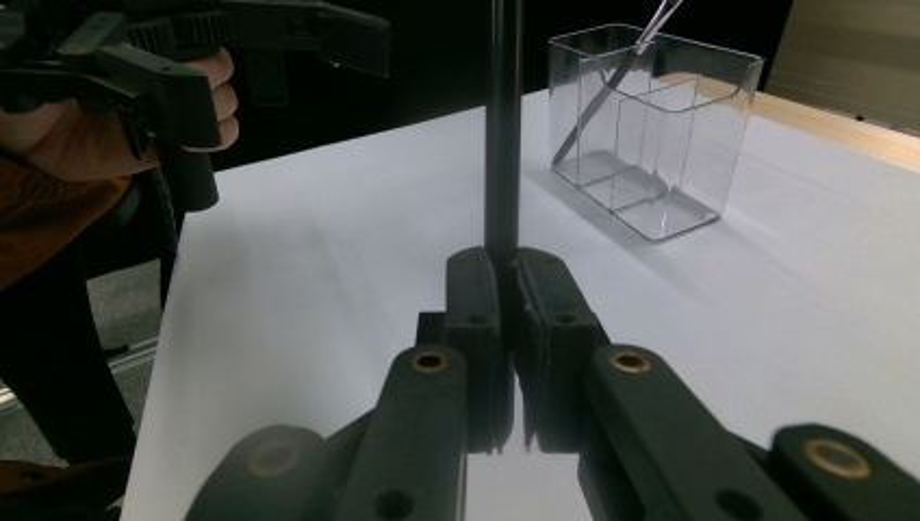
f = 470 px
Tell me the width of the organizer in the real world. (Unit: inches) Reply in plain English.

Measured across, the organizer comes to 5.1 inches.

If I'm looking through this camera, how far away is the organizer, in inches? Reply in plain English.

The distance between the lens and the organizer is 10.1 inches.

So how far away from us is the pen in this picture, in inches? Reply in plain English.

The camera is separated from the pen by 3.2 inches.

